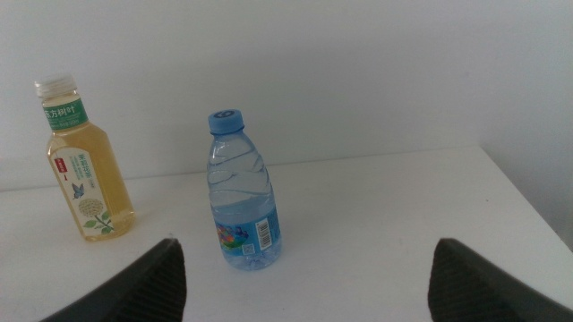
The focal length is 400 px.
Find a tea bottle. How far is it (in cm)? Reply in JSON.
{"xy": [85, 161], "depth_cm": 47.0}
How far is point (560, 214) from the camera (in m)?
0.656
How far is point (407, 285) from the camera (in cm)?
37.3
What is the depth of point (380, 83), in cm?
59.2
